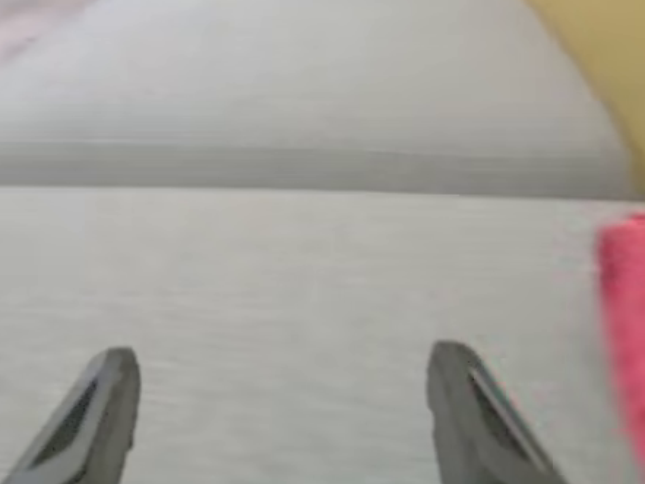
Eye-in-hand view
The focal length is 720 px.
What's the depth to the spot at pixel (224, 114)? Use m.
That's 0.55 m.
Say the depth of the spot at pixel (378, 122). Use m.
The depth is 0.54 m.
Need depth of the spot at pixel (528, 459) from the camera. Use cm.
Approximately 8 cm.
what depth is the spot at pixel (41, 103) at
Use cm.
I'd say 56 cm.
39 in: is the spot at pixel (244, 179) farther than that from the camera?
No
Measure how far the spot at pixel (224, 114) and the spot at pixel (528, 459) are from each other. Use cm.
Roughly 49 cm in a straight line.
